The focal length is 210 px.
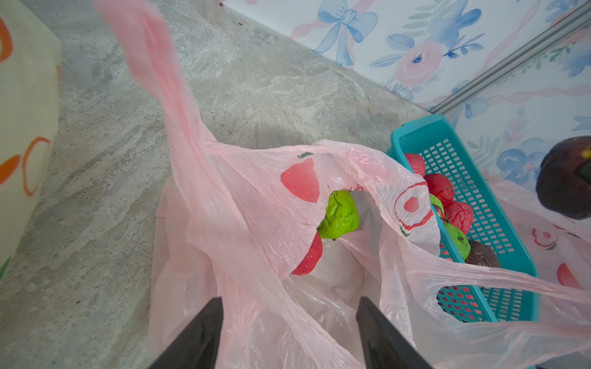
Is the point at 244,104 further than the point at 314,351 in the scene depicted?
Yes

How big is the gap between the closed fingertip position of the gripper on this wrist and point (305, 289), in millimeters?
176

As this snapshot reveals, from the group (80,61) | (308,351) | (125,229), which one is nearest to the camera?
(308,351)

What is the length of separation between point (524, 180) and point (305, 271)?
2.329 feet

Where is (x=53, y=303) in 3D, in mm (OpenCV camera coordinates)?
(-181, 83, 157)

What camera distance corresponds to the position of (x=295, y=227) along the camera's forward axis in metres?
0.186

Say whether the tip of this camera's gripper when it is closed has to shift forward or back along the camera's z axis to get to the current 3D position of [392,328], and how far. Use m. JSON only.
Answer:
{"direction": "back", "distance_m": 0.023}

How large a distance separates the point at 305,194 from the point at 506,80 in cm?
80.5

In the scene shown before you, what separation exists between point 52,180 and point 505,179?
3.012ft

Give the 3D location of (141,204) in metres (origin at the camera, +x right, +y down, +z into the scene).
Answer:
(-0.150, 0.016, 0.207)

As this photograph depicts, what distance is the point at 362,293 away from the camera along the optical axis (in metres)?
0.299

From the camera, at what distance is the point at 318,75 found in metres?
0.442

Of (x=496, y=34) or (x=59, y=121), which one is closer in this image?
(x=59, y=121)

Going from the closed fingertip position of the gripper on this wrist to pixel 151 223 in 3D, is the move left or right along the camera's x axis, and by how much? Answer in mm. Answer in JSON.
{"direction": "left", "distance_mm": 139}

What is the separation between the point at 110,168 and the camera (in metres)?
0.205

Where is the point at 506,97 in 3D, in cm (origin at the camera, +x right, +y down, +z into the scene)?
(63.1, -24.8, 60.5)

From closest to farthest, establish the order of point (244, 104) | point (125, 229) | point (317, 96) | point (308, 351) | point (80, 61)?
1. point (308, 351)
2. point (125, 229)
3. point (80, 61)
4. point (244, 104)
5. point (317, 96)

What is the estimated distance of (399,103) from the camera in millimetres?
594

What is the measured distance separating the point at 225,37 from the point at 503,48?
0.732 meters

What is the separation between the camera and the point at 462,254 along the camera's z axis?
1.172 feet

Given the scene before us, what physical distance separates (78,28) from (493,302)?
2.342ft

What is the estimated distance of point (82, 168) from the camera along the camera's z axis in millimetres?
194

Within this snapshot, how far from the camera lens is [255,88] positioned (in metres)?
0.338

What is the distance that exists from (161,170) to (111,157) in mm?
44

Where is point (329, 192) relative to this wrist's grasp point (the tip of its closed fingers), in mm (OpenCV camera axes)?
(39, -45, 119)

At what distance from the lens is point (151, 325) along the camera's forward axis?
0.592ft

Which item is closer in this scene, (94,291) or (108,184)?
(94,291)
